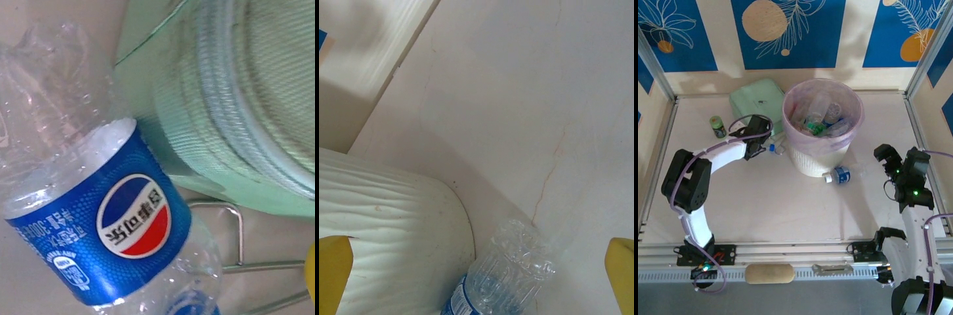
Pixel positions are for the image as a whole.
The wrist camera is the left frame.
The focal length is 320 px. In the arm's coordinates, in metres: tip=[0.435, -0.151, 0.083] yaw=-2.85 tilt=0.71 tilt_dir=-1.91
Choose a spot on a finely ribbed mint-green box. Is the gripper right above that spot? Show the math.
Finely ribbed mint-green box: pixel (300, 68)
Going straight down, the gripper lands at: (134, 253)
Error right in the picture ≈ 0.035 m
Error up in the picture ≈ 0.053 m
Picture right, in the arm's axes = (cos(yaw), sin(yaw)) = (cos(-2.85), sin(-2.85)) = (-0.958, -0.287)
Picture up, in the arm's axes = (-sin(yaw), cos(yaw)) = (0.287, -0.958)
Move = error right × picture right + error up × picture up = 0.035 × (-0.958, -0.287) + 0.053 × (0.287, -0.958) = (-0.018, -0.061) m
Target = tip + move = (0.435, -0.151) + (-0.018, -0.061) = (0.417, -0.212) m
Distance to move = √((-0.018)² + (-0.061)²) = 0.064 m
Lined up (within 0.02 m)? 0.064 ≥ 0.02, so no
